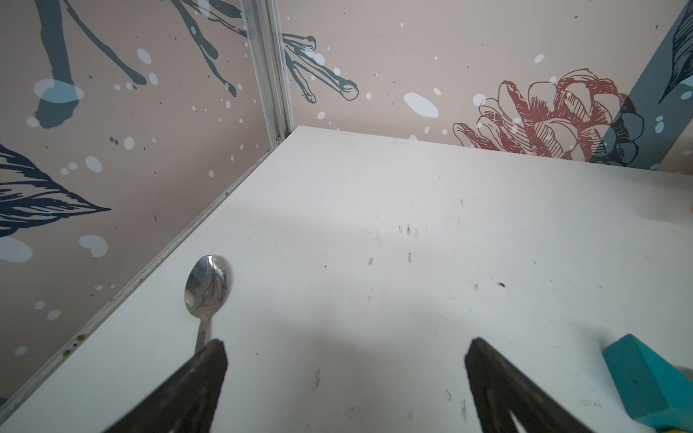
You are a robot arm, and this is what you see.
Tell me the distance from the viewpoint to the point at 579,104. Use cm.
The point at 579,104 sits about 36.7 cm away.
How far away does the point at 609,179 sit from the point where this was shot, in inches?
About 13.4 in from the camera.
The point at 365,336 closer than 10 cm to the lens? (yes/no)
No
